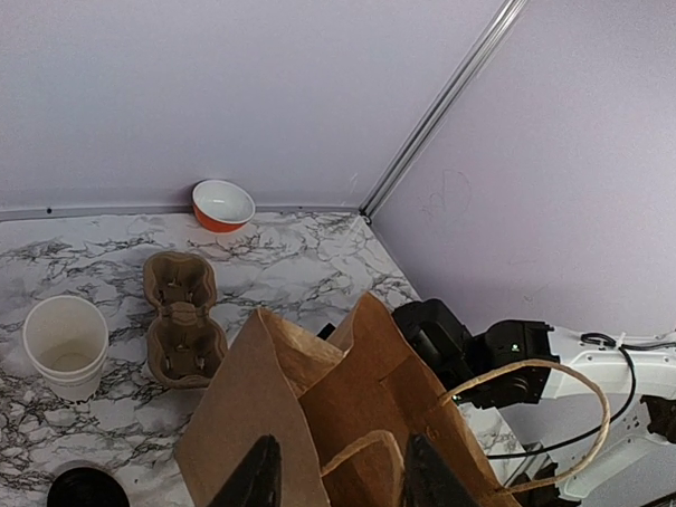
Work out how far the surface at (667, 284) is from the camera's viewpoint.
approximately 0.497 meters

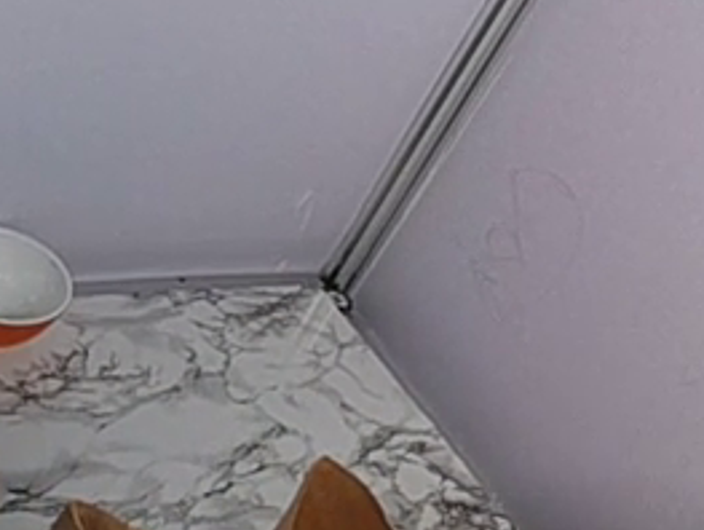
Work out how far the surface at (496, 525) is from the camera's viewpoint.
approximately 0.793 meters

